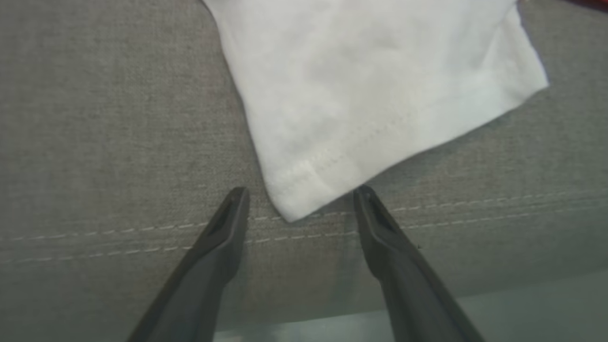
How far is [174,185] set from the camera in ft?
0.30

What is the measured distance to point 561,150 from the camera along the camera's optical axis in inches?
4.58

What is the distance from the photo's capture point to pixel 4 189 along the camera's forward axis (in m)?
0.08

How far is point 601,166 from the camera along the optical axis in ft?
0.39

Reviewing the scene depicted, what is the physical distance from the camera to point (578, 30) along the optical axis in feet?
0.42

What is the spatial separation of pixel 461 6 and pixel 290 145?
0.08m

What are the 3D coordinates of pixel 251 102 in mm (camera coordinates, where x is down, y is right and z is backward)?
(-21, -16, -89)

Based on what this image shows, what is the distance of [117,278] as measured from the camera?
9.3 centimetres

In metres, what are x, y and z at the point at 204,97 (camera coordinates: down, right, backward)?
(-0.025, -0.033, -0.095)

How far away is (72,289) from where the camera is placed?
9.1cm

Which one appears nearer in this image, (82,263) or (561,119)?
(82,263)

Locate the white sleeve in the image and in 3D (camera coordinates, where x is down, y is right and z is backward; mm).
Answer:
(376,57), at (-36, 23, -90)

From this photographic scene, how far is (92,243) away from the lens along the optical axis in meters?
0.09

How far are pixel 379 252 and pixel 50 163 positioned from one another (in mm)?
104

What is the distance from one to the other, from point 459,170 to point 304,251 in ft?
0.22

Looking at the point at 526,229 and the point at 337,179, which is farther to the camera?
the point at 526,229

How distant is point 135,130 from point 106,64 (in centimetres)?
2.4
